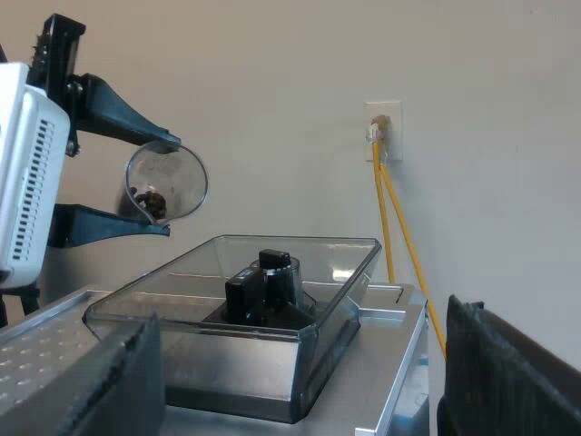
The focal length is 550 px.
The spot at 387,60 sits 1.097 meters from the camera.
The hopper seen at 245,313 sits 0.345 meters from the camera.
The socket seen at 383,127 sits 1.116 meters from the camera.
The beans seen at 150,198 sits 0.365 meters from the camera.
The spot at 138,164 sits 0.364 meters from the camera.
The spot at 192,66 sits 1.234 meters from the camera.
Comparing how far the spot at 208,98 and the spot at 174,361 are from the camera, the farther is the spot at 208,98.
The spot at 470,272 appears at a camera distance of 1.137 meters.
